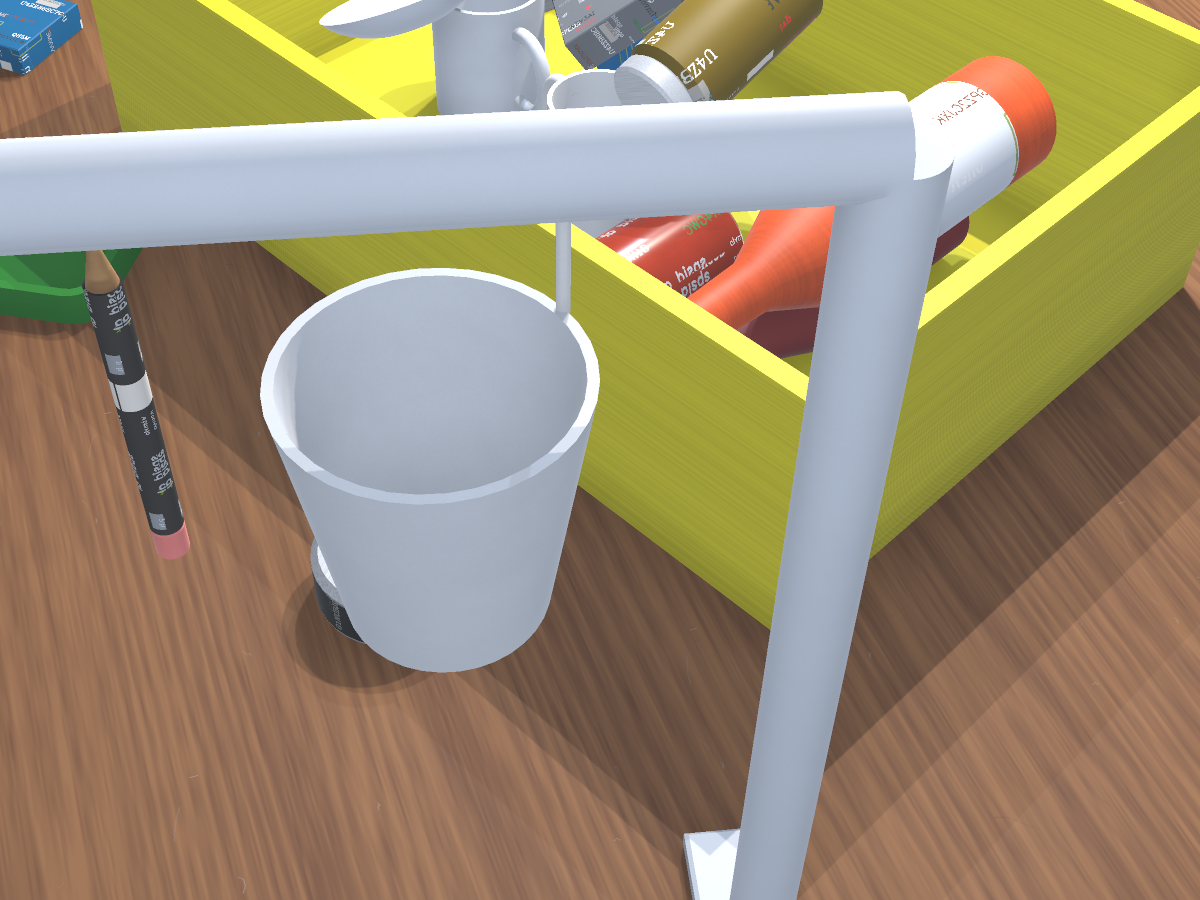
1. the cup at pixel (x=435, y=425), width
Roughly 7.5 centimetres.
